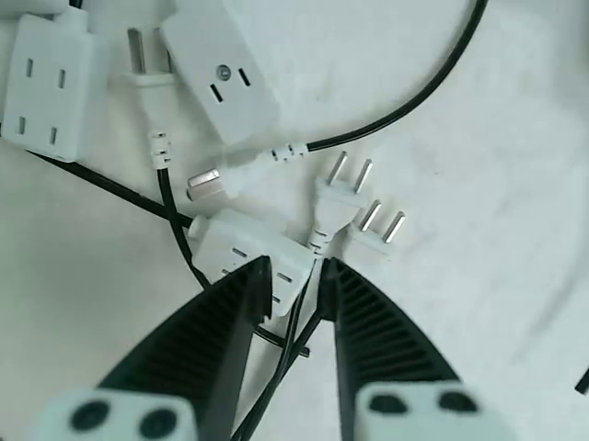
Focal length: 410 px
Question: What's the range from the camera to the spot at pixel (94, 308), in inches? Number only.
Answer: 8.4

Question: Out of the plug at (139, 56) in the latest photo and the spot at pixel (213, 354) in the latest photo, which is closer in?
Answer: spot at pixel (213, 354) in the latest photo

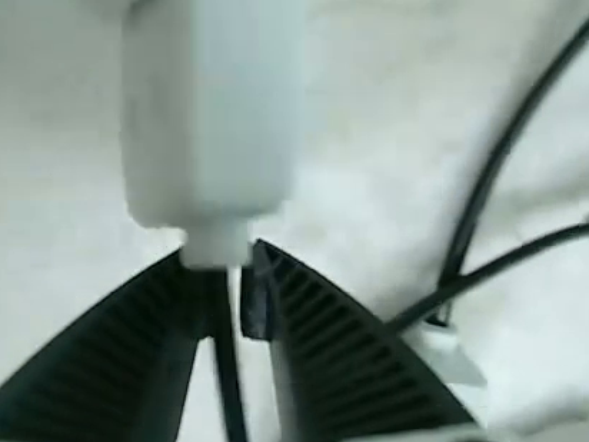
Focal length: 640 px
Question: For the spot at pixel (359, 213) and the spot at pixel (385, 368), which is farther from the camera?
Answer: spot at pixel (359, 213)

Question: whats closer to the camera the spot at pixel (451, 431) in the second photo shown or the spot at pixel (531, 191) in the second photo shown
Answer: spot at pixel (451, 431) in the second photo shown

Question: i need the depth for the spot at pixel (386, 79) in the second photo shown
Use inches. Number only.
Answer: 5.0

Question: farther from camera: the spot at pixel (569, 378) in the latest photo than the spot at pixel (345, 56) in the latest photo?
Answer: Yes.

